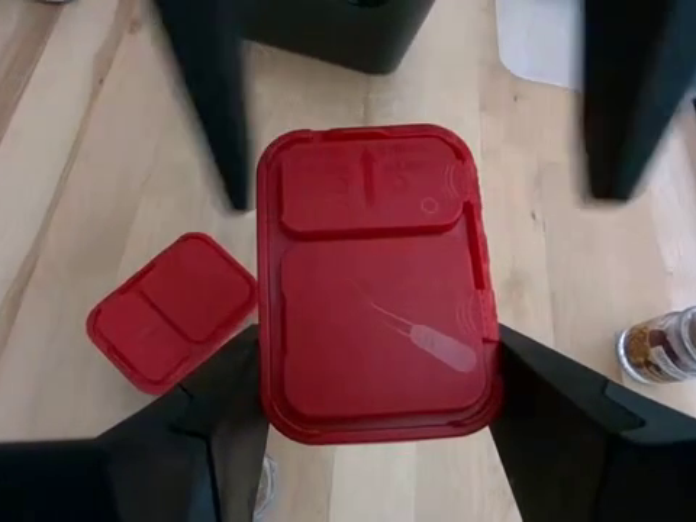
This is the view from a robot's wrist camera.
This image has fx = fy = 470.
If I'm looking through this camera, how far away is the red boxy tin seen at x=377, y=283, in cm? 9.1 cm
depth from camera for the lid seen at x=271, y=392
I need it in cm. 8.6 cm
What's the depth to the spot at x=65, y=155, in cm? 29.3 cm
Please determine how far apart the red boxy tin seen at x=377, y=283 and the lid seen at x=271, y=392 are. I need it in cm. 2.9 cm
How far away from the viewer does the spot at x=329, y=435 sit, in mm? 84 mm
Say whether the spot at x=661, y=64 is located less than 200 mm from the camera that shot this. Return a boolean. True
